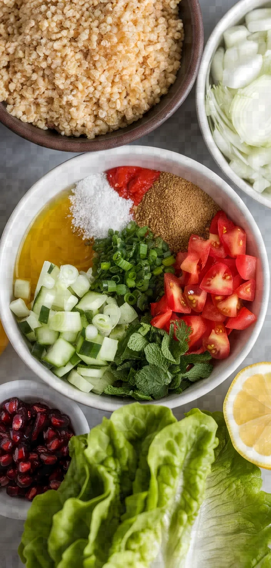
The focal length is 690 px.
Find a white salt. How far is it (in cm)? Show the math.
Position in the image: (98, 207)
Edge pixels: (79, 181), (114, 230)
Size in pixels = √((114 - 79)² + (230 - 181)²) = 60 px
Real size ≈ 4.0 cm
Distance from the camera = focal length · real size / size in pixels = 690 · 4.0 / 60 = 46.0 cm
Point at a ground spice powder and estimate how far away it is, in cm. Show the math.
Position in the image: (176, 210)
Edge pixels: (141, 200), (209, 221)
Size in pixels = √((209 - 141)² + (221 - 200)²) = 71 px
Real size ≈ 4.7 cm
Distance from the camera = focal length · real size / size in pixels = 690 · 4.7 / 71 = 45.7 cm
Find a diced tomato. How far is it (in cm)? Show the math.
Position in the image: (175, 294)
Edge pixels: (166, 273), (182, 313)
Size in pixels = √((182 - 166)² + (313 - 273)²) = 43 px
Real size ≈ 2.8 cm
Distance from the camera = focal length · real size / size in pixels = 690 · 2.8 / 43 = 44.9 cm
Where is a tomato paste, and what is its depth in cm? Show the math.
Position in the image: (131, 181)
Edge pixels: (107, 179), (157, 179)
Size in pixels = 157 - 107 = 50 px
Real size ≈ 3.3 cm
Distance from the camera = focal length · real size / size in pixels = 690 · 3.3 / 50 = 45.5 cm
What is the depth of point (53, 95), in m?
0.424
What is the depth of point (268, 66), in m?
0.439
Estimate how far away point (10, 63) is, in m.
0.425
